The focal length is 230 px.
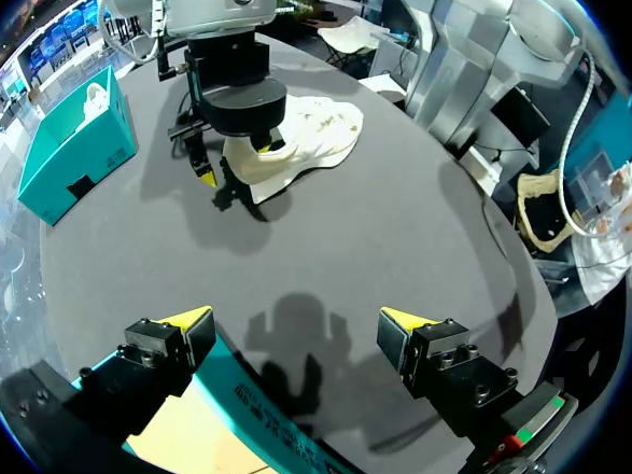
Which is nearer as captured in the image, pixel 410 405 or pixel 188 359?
pixel 188 359

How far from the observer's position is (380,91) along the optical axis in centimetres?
91.7

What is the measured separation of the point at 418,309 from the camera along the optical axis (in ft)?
1.042

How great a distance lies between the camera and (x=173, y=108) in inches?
16.43

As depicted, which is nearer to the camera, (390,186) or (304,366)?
(304,366)

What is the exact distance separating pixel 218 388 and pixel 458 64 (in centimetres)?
91.4

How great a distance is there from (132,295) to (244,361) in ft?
0.663

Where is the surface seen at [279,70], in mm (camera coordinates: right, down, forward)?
(-100, -475, 519)

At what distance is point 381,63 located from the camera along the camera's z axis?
1.008m

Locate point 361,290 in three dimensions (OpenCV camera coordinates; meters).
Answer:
(0.065, 0.077, 0.319)

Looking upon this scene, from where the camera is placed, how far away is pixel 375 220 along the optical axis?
14.43 inches

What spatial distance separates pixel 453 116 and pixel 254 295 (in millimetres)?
870

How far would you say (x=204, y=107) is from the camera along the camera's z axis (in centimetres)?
14.8

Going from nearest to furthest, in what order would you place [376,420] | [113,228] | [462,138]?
1. [376,420]
2. [113,228]
3. [462,138]

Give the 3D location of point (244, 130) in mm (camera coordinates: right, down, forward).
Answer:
(-55, -83, 158)

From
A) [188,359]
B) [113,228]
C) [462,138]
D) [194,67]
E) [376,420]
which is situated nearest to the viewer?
[188,359]

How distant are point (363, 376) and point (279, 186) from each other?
313 millimetres

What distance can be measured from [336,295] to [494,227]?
0.407 meters

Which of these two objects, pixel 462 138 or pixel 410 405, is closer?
pixel 410 405

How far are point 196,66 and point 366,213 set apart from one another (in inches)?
12.51

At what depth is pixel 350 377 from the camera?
10.57 inches

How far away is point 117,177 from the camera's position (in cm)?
32.8

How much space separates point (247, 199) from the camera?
13.73 inches
